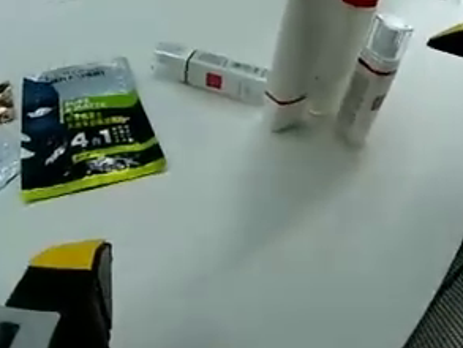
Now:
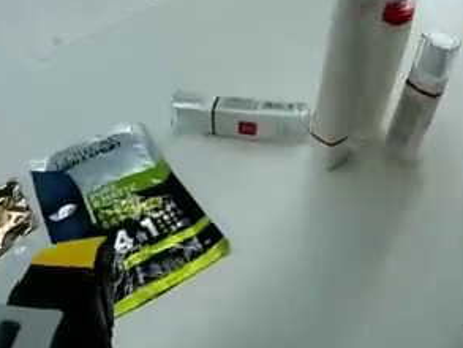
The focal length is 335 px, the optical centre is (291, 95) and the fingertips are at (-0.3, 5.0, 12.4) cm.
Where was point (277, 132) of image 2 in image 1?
[239, 90]
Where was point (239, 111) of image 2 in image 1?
[209, 65]
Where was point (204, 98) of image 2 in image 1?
[183, 50]
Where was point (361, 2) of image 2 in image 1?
out of view
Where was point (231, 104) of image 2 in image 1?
[204, 58]
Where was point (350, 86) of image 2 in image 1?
[301, 51]
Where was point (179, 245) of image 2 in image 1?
[125, 154]
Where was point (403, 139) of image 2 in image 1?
[351, 117]
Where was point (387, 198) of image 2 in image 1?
[329, 167]
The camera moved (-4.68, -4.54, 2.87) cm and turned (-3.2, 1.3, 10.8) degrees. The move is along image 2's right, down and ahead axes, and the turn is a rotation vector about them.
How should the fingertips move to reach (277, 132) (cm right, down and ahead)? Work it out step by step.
Match in image 1: (239, 90)
Lens distortion: small
Without the rotation = (239, 90) rotated by (3.2, -1.3, -10.8) degrees = (229, 82)
Parallax in y = 82 - 132 = -50 px
Pixels from centre = 82 - 95 = -13 px
Depth = (focal length * move down - pixels from centre * move ahead) / parallax = (335 * (-4.54) - (-13) * 2.87) / (-50) = (-1520.9 - (-37.31)) / (-50) = -1483.59 / (-50) = 29.7 cm
Right of the camera = (x - centre x) * depth / focal length = (277 - 291) * 29.7 / 335 = -1.2 cm
Down from the camera = (y - centre y) * depth / focal length = (132 - 95) * 29.7 / 335 = 3.3 cm
From the fingertips = (right, down, depth) - fingertips = (-1.2, 3.3, 29.7) - (-0.3, 5.0, 12.4) = (-0.9, -1.7, 17.3) cm
Between the fingers? no
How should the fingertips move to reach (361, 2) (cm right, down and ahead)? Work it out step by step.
Match in image 1: out of view, so can't triangulate
Estimated depth ~ 18.6 cm
Right of the camera ~ 4.0 cm
Down from the camera ~ -5.4 cm
From the fingertips = (right, down, depth) - fingertips = (4.0, -5.4, 18.6) - (-0.3, 5.0, 12.4) = (4.3, -10.4, 6.2) cm
Between the fingers? no
